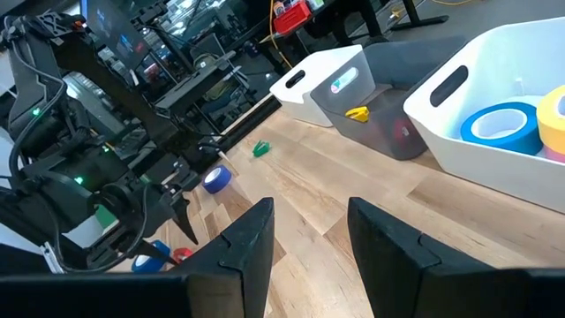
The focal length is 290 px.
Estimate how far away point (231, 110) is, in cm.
350.1
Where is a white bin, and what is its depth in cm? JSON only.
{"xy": [513, 61], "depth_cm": 28.1}
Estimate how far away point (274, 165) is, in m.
0.519
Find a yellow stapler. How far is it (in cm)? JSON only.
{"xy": [357, 111], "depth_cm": 45.4}
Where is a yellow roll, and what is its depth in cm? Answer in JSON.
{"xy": [550, 113], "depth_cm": 20.2}
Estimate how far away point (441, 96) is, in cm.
29.2
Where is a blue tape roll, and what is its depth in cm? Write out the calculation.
Pixel: (216, 180)
Opposite edges: (207, 190), (227, 169)
Size in the image = √((227 − 207)² + (190 − 169)²) = 29 px
True size ≈ 5.9 cm
Distance from the camera = focal length × true size ÷ size in the image = 290 × 5.9 ÷ 29 = 59.0 cm
